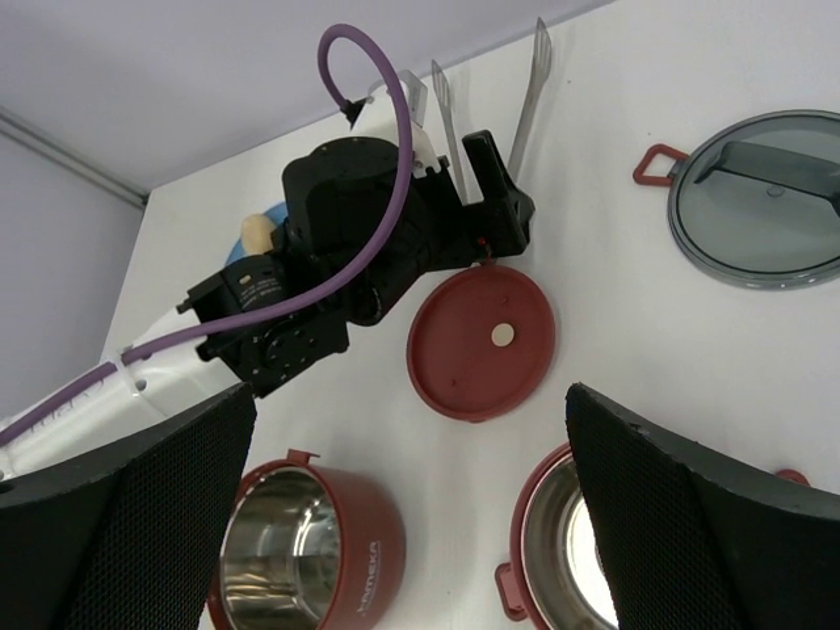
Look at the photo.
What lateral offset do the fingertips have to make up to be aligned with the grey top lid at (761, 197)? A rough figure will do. 0.26 metres right.
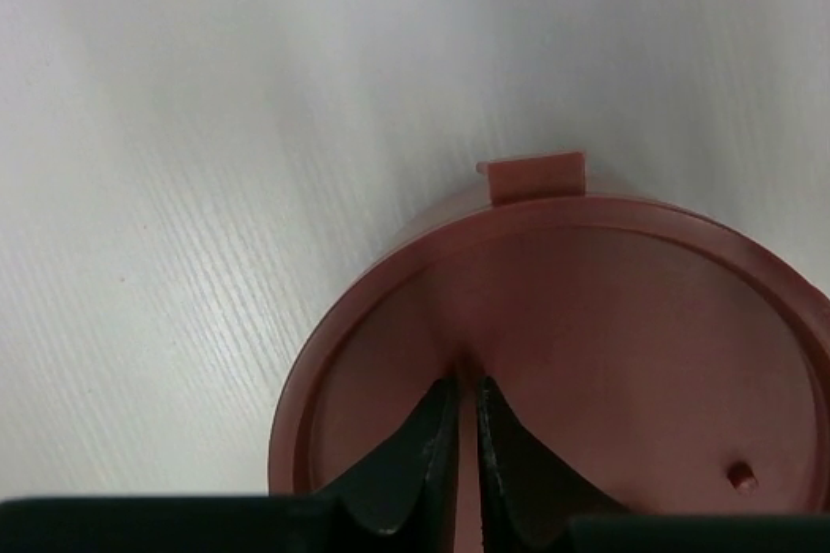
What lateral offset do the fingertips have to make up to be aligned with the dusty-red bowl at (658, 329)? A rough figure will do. 0.04 metres right.
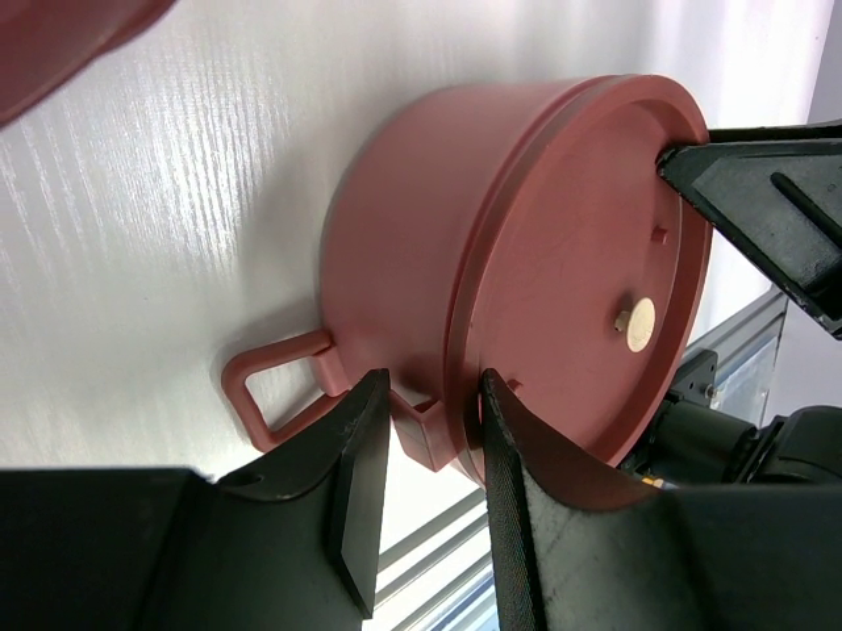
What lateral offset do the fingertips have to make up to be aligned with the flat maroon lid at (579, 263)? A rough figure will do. 0.05 metres right.
